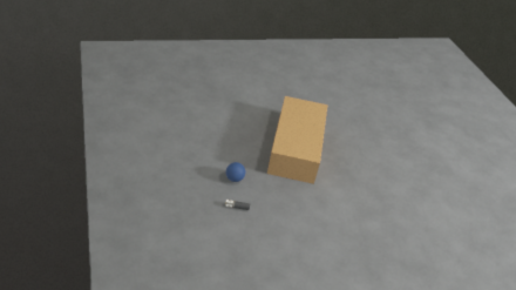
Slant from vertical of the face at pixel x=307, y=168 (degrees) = 0 degrees
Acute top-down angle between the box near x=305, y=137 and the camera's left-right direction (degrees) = 80 degrees
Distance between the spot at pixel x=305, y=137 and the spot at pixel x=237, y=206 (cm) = 24 centimetres
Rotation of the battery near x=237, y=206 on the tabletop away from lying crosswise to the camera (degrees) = 5 degrees
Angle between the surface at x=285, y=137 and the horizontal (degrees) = 0 degrees
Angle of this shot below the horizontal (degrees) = 39 degrees
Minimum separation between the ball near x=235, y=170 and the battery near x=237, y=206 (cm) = 6 centimetres
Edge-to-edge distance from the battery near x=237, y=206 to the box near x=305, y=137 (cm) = 11 centimetres
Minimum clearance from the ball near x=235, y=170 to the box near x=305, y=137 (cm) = 6 centimetres
